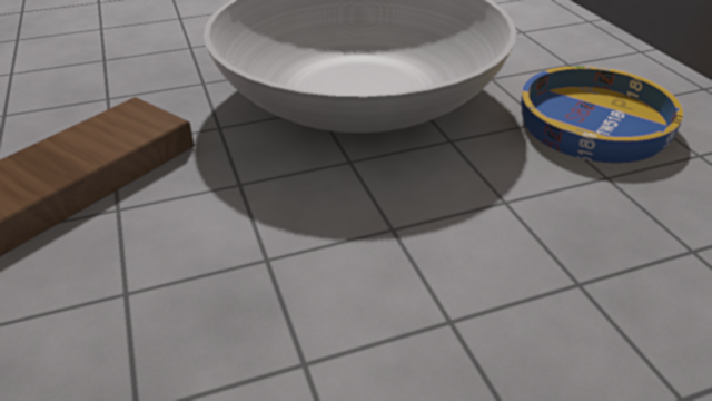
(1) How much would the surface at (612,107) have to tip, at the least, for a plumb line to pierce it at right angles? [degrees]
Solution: 0 degrees.
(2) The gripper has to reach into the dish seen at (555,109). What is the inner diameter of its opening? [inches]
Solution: 3 in.
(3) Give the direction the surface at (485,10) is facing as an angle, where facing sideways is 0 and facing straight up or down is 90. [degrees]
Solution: 17 degrees.
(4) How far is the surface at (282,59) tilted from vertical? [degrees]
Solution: 58 degrees.
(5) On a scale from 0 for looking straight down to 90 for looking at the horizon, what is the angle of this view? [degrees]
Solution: 52 degrees.
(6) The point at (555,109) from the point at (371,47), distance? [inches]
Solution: 5 in.
